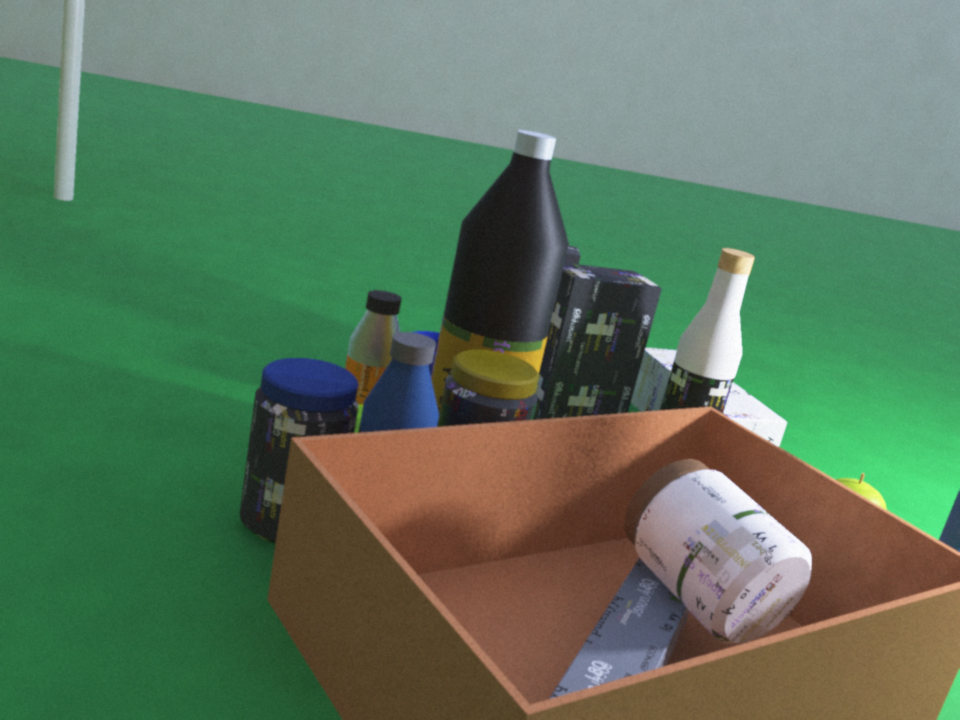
<question>How far into the scene is the jar seen at (717,550), counting from the camera, in cm? Answer in JSON.</question>
<answer>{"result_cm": 61.1}</answer>
<question>Estimate the camera's range to the box seen at (595,342). In cm, please. Answer in JSON.</question>
<answer>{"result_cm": 95.3}</answer>
<question>So how far away from us is the spot at (357,329) in this picture, in cm? Answer in JSON.</question>
<answer>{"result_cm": 83.8}</answer>
<question>I need the depth offset of the spot at (945,238) relative to the spot at (380,461), please. In cm, please. Answer in JSON.</question>
<answer>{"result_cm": 276.8}</answer>
<question>Judging from the image, how far is the box seen at (595,342) from the jar seen at (717,550), in cm? Answer in JSON.</question>
<answer>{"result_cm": 37.2}</answer>
<question>For this image, determine the depth of the spot at (572,262). In cm, please. Answer in JSON.</question>
<answer>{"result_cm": 99.8}</answer>
